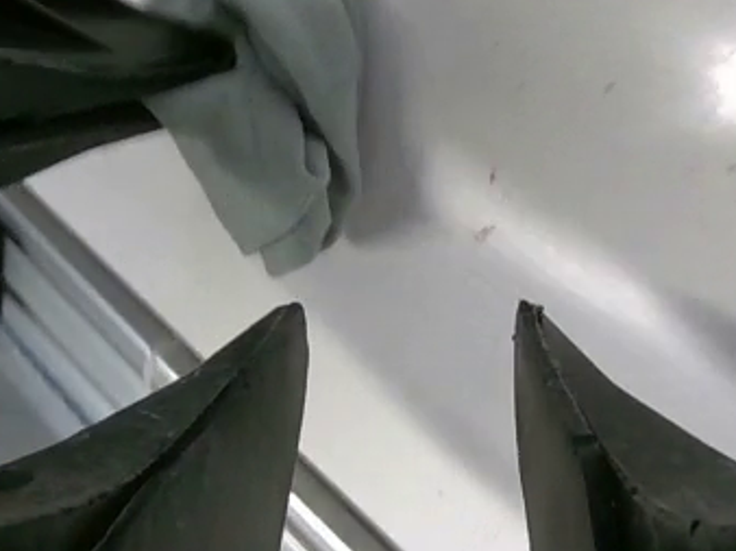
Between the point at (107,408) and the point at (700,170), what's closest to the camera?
The point at (700,170)
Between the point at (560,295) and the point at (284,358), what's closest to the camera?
The point at (284,358)
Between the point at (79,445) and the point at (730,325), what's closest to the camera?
The point at (79,445)
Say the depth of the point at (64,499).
7.2 cm
